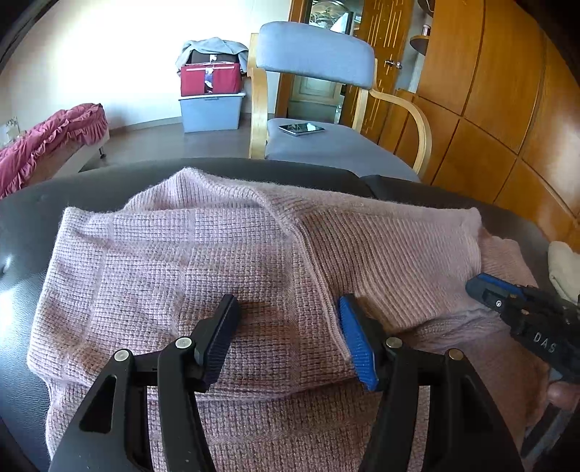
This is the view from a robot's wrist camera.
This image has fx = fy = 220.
depth check: the grey armchair located at column 315, row 54 beyond the grey bin located at column 210, row 108? Write 1 for yes and 0 for no.
0
I want to know how far the phone located at column 300, row 128 is from the camera. (in mm) Reply in plain English.
Maybe 642 mm.
How far does the camera sit from the pink knitted sweater located at column 217, row 247? (in mm) Reply in plain English.
The pink knitted sweater located at column 217, row 247 sits about 134 mm away.
How much further away from here is the spot at pixel column 292, row 51 than the spot at pixel column 175, row 325? (in mm) Reply in plain English.
457 mm.
